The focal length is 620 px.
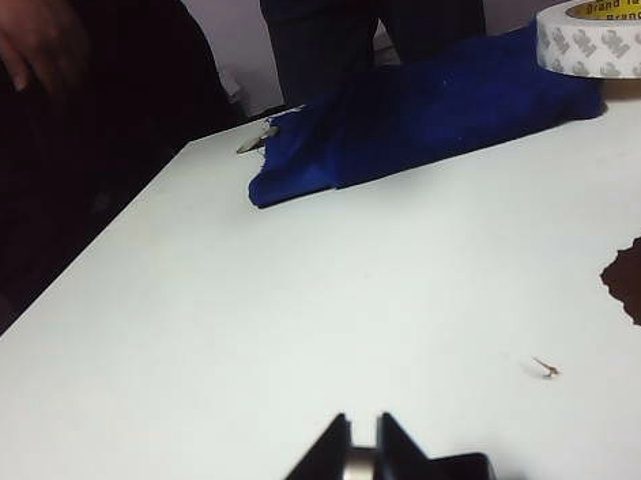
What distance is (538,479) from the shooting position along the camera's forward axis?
0.147 metres

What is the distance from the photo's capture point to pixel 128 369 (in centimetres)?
26.5

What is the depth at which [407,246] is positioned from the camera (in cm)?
26.4

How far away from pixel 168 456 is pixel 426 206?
159mm

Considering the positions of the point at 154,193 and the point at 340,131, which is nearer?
the point at 340,131

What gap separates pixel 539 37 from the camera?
1.110ft

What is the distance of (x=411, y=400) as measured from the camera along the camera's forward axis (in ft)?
0.602

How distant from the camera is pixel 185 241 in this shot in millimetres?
372

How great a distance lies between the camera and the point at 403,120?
1.192 feet

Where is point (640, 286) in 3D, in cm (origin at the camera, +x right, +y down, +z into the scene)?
(10.2, 1.5, 19.2)

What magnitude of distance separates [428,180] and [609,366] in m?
0.161

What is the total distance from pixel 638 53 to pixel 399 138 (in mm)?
123

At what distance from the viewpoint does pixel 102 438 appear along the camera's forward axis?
0.227 meters

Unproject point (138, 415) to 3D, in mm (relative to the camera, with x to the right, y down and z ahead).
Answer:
(-67, 65, 231)

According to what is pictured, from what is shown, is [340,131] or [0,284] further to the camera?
[0,284]

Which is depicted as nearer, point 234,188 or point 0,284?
point 234,188

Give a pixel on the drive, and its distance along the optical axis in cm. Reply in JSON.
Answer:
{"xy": [359, 473], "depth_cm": 7.7}

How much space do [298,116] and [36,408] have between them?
0.313 metres
